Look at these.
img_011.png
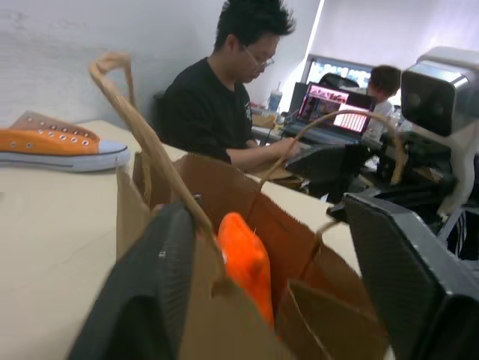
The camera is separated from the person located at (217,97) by 1036 mm.
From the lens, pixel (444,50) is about 187 mm away.
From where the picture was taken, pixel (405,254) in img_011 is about 67 mm away.
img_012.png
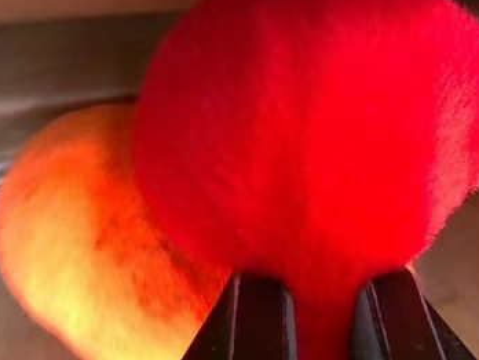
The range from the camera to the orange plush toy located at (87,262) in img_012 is 113 mm.
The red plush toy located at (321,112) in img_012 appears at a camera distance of 71 mm.
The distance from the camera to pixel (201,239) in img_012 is 83 mm.
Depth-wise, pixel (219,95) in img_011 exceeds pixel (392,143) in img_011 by 825 mm.
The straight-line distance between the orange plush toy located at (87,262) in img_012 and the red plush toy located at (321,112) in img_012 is 65 mm.
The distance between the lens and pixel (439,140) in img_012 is 77 mm.
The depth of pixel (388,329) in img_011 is 75 mm.
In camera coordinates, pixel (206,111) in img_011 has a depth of 1031 mm.
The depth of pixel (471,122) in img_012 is 84 mm.
